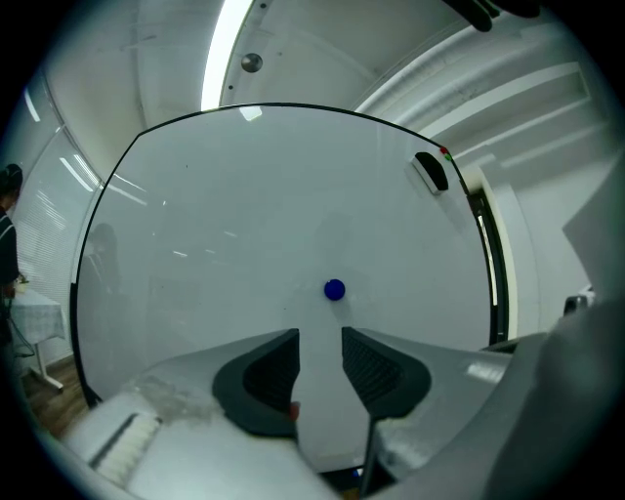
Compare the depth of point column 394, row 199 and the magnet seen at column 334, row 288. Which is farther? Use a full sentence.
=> Of point column 394, row 199 and the magnet seen at column 334, row 288, the one farther from the camera is point column 394, row 199.
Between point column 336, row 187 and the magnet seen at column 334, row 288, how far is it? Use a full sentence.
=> Measured point to point, the magnet seen at column 334, row 288 and point column 336, row 187 are 7 inches apart.
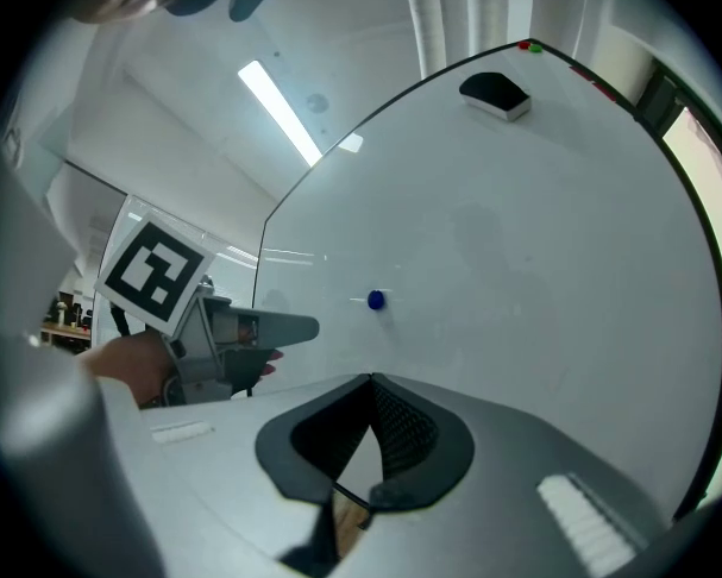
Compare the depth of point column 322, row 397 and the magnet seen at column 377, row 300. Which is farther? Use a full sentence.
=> Of point column 322, row 397 and the magnet seen at column 377, row 300, the one farther from the camera is the magnet seen at column 377, row 300.
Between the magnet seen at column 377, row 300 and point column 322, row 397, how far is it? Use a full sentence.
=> Measured point to point, point column 322, row 397 and the magnet seen at column 377, row 300 are 8 inches apart.
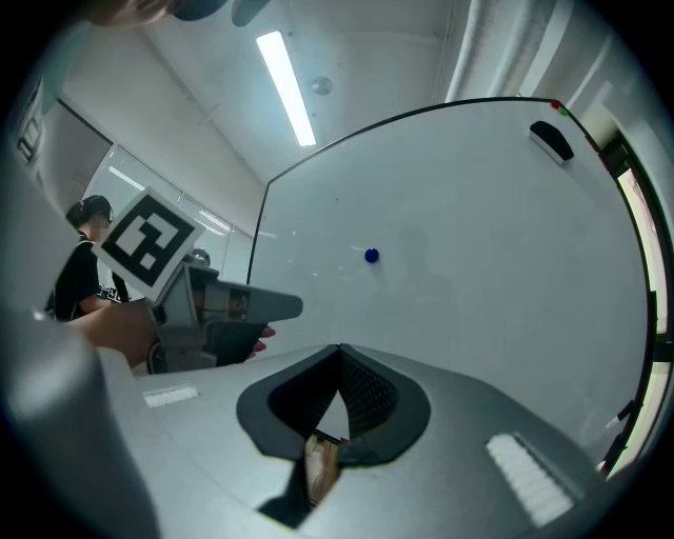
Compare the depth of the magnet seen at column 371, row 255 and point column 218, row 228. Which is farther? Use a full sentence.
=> Of the magnet seen at column 371, row 255 and point column 218, row 228, the one farther from the camera is point column 218, row 228.
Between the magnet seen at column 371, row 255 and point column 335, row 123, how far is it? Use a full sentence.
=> Measured point to point, point column 335, row 123 and the magnet seen at column 371, row 255 are 84 inches apart.
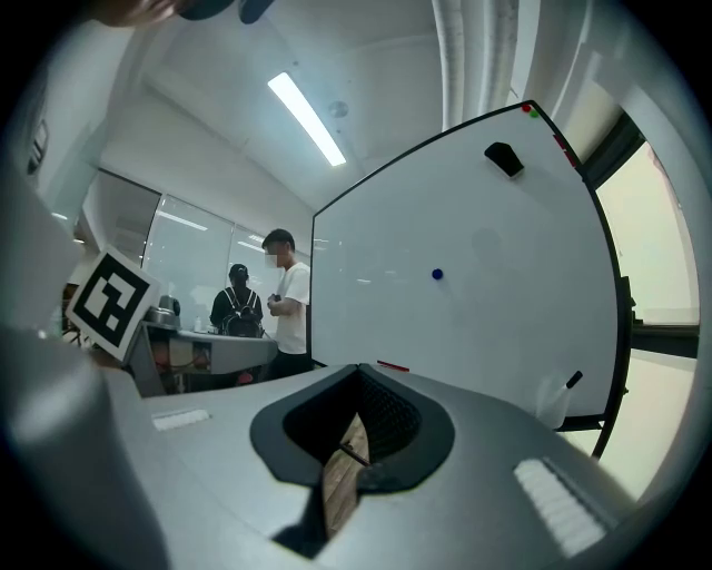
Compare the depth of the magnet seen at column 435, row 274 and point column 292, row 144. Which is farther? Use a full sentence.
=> Of the magnet seen at column 435, row 274 and point column 292, row 144, the one farther from the camera is point column 292, row 144.
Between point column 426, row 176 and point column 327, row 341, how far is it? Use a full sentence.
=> Measured point to point, point column 327, row 341 and point column 426, row 176 are 33 inches apart.
